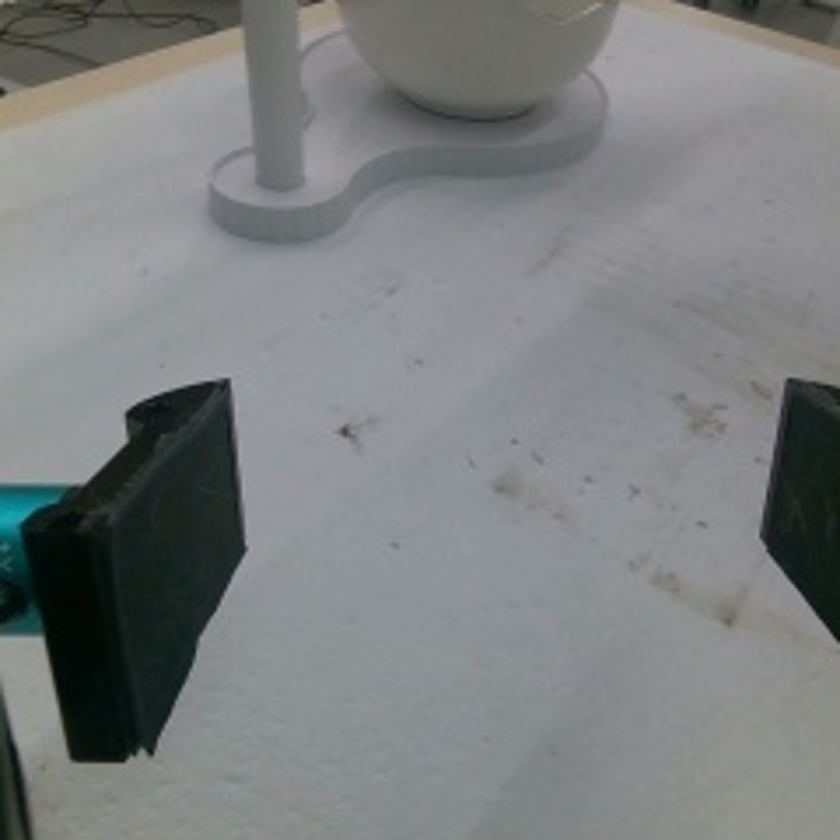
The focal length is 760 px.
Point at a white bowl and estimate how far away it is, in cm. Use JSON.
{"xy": [477, 57], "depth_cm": 33.3}
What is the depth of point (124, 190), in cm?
32.4
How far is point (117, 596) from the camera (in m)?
0.071
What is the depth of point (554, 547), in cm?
21.2
